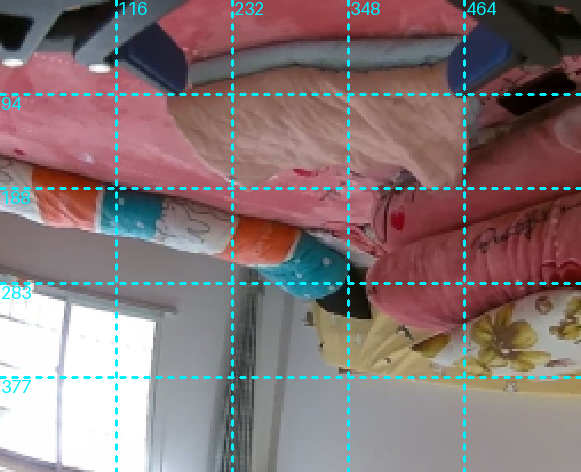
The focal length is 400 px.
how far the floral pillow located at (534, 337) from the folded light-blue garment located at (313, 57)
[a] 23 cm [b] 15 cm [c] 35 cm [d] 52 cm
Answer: [d] 52 cm
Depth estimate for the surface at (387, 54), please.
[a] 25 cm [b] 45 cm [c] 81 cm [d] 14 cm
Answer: [b] 45 cm
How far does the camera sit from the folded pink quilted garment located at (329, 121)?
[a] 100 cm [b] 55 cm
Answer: [b] 55 cm
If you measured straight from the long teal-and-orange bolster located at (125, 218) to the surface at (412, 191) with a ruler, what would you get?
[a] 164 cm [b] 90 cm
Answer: [b] 90 cm
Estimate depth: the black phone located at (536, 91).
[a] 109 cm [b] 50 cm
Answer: [b] 50 cm
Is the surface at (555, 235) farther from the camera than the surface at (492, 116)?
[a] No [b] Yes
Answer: [a] No
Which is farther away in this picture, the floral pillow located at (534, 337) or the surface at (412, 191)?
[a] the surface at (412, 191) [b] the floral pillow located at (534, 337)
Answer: [a] the surface at (412, 191)
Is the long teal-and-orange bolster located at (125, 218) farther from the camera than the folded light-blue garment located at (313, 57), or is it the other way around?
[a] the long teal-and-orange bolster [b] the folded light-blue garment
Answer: [a] the long teal-and-orange bolster
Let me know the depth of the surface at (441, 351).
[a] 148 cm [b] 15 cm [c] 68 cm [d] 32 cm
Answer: [c] 68 cm
